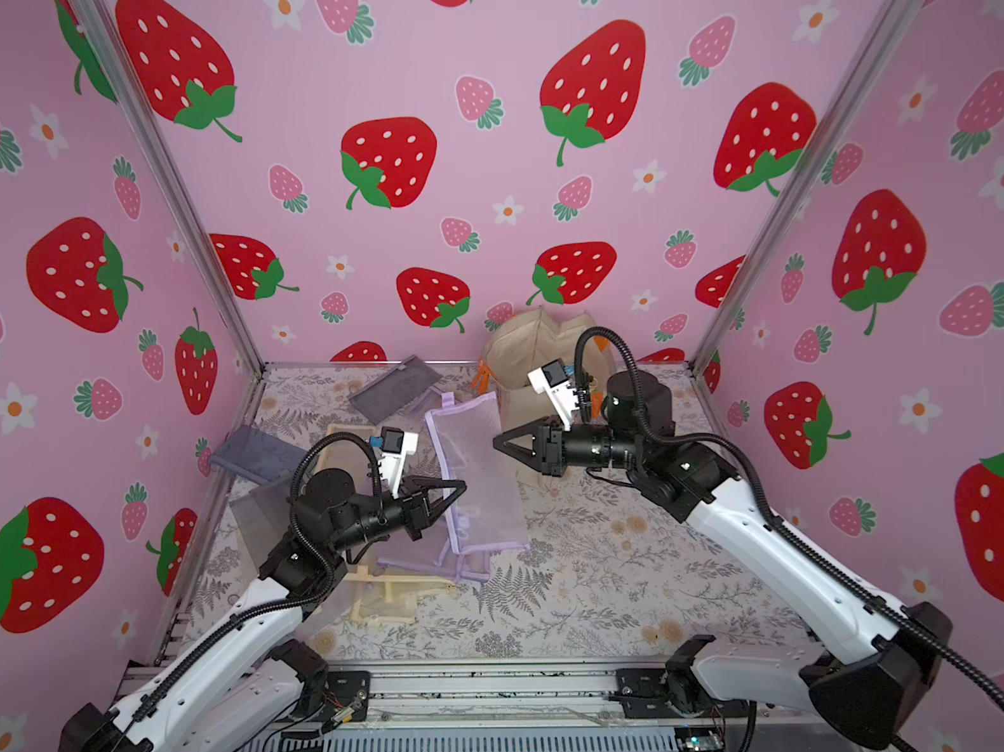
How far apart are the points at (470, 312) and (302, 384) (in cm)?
47.3
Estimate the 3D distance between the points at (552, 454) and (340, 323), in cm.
77.4
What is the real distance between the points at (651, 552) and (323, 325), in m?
0.912
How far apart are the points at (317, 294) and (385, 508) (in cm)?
68.8
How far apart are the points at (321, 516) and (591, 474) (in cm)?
35.1
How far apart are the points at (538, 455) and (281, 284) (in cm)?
78.8
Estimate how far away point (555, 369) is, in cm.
59.8
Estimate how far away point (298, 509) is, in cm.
53.5
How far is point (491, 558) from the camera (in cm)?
90.5
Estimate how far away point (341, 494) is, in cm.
54.6
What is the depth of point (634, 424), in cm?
54.1
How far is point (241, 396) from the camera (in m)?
1.229
